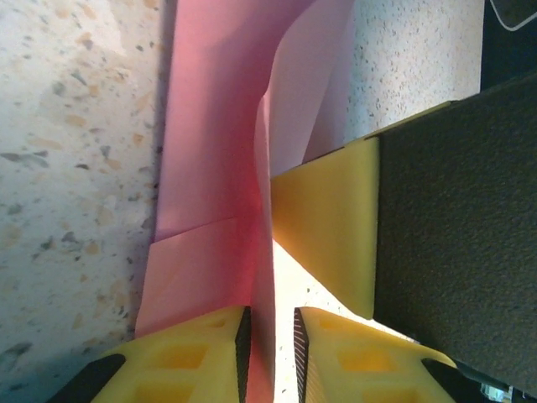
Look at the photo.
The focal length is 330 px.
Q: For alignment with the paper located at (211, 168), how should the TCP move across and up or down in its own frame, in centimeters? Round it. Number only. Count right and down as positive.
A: (-2, -4)
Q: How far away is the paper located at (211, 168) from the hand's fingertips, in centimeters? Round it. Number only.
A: 5
